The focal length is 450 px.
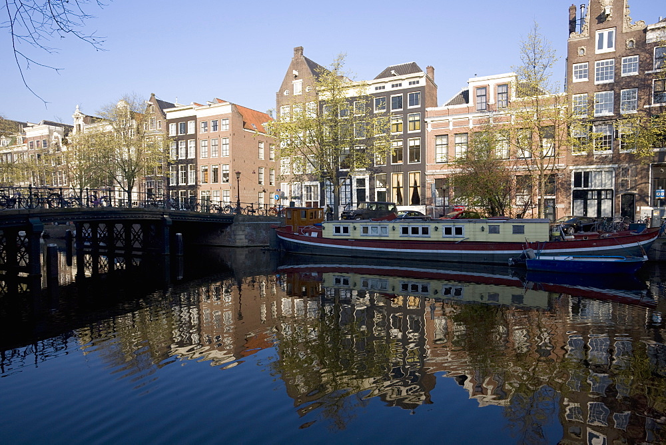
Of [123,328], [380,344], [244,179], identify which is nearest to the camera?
[380,344]

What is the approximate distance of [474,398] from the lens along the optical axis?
28.2 ft

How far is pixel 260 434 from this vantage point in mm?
7445

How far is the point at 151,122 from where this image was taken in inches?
2275

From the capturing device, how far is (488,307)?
1642cm

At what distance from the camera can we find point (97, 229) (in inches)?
1652

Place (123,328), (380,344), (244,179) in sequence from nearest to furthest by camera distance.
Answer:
(380,344)
(123,328)
(244,179)

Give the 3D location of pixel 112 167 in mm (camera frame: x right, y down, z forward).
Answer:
(-22876, -5693, 46250)

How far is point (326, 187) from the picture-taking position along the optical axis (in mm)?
49875

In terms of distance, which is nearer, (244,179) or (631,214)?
(631,214)

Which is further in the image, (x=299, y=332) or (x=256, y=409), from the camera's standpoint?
(x=299, y=332)

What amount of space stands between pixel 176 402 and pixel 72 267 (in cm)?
2670

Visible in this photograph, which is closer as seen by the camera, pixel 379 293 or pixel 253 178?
pixel 379 293

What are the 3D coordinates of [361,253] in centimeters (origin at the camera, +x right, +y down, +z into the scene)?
(206, 226, 3253)

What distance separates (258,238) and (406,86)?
71.3 ft

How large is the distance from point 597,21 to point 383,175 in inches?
907

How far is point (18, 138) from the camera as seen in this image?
229 ft

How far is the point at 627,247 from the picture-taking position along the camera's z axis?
77.3ft

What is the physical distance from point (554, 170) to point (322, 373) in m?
35.0

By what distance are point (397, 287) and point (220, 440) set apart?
1448cm

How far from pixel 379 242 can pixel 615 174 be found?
70.5ft

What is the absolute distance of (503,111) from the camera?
39.8 m

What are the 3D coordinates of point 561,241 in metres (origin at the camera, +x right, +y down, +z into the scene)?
(12.86, 1.07, 25.17)
